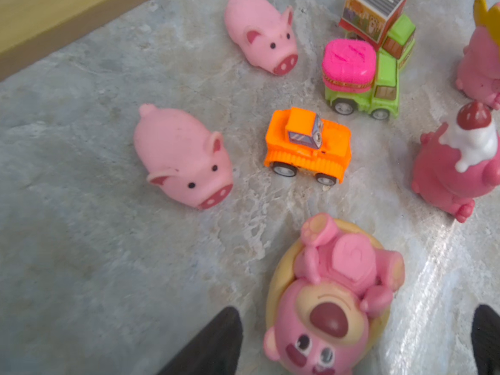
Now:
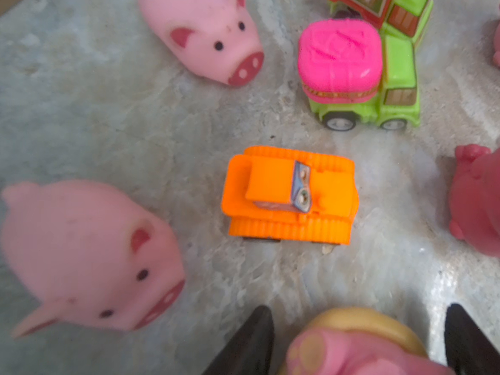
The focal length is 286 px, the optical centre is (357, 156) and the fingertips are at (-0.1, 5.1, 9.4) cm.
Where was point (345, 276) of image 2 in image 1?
[336, 207]
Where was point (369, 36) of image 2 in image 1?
[368, 51]
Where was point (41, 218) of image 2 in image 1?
[162, 124]
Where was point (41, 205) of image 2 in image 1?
[162, 117]
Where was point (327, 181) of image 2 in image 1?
[333, 133]
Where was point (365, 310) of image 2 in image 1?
[348, 221]
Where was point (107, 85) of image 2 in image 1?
[191, 62]
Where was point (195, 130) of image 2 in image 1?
[246, 99]
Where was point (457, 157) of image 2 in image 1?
[421, 142]
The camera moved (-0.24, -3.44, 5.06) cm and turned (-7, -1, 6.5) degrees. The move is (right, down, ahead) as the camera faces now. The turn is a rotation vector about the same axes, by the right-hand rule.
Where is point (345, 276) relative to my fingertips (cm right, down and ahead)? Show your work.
Match in image 1: (336, 207)
Lens distortion: small
With the camera's turn undone = (336, 207) rotated by (7, 1, -6.5) degrees = (345, 173)
Parallax in y = 173 - 276 = -103 px
Pixels from centre = 173 - 156 = 17 px
Depth = (focal length × move down - pixels from centre × move ahead) / parallax = (286 × (-3.44) - 17 × 5.06) / (-103) = (-983.84 - 86.02) / (-103) = -1069.86 / (-103) = 10.4 cm
Right of the camera ≈ -0.4 cm
Down from the camera ≈ 4.1 cm
Offset = (right, down, depth) - fingertips = (-0.4, 4.1, 10.4) - (-0.1, 5.1, 9.4) = (-0.3, -1.0, 1.0) cm
Would closing now pinch that exact spot? maybe
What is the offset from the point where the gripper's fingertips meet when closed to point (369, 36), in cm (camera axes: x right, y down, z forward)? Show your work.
Match in image 1: (368, 51)
Lens distortion: small, but non-square pixels can throw off triangulation
Depth ≈ 9.7 cm
Right of the camera ≈ 0.4 cm
Down from the camera ≈ -3.8 cm
Offset = (right, down, depth) - fingertips = (0.4, -3.8, 9.7) - (-0.1, 5.1, 9.4) = (0.5, -8.9, 0.3) cm
Would closing now pinch that exact spot? no
